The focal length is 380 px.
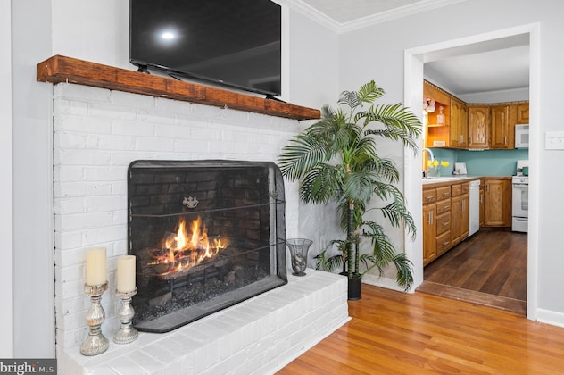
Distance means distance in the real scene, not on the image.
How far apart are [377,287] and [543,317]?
1237 millimetres

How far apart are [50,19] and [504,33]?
2.85 metres

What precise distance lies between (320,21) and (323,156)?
1.32 metres

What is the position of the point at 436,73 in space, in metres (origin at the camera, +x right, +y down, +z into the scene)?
(2.13, -1.57, 5.22)

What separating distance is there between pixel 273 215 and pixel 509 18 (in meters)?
2.20

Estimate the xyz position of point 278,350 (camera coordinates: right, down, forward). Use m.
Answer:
(-0.02, 0.90, 2.08)

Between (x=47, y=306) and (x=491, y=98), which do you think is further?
(x=491, y=98)

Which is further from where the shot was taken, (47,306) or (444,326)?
(444,326)

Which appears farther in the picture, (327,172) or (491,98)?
(491,98)

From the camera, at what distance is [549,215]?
2.61 meters

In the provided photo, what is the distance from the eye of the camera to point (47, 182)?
1661 mm

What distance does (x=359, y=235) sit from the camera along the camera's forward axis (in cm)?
312

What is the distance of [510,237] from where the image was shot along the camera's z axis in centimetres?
557

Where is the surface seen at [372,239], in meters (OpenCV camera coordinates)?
(0.78, 0.45, 3.24)

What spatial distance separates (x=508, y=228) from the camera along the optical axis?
20.6 feet

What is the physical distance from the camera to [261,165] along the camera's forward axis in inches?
104

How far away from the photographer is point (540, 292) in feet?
8.70

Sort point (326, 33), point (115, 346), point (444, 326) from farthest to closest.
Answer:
1. point (326, 33)
2. point (444, 326)
3. point (115, 346)

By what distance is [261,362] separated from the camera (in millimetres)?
1977

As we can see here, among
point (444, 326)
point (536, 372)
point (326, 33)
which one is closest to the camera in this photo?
point (536, 372)

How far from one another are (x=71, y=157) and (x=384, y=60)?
2645 millimetres

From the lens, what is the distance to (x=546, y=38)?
8.43 ft

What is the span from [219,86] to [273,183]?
2.55 feet
